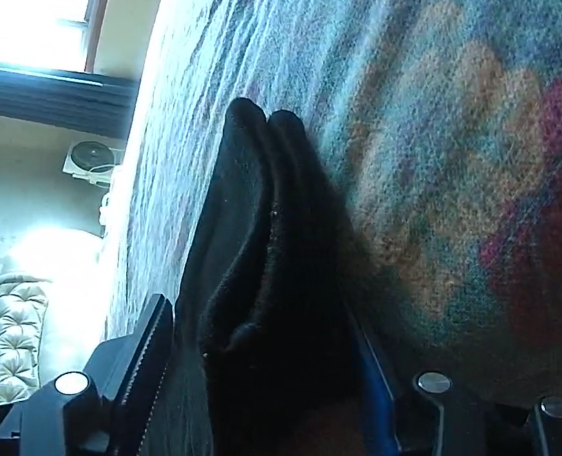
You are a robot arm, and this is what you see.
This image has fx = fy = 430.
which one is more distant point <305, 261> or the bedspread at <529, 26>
point <305, 261>

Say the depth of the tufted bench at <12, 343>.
roughly 1.61 meters

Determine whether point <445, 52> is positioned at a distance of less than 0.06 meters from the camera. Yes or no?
no

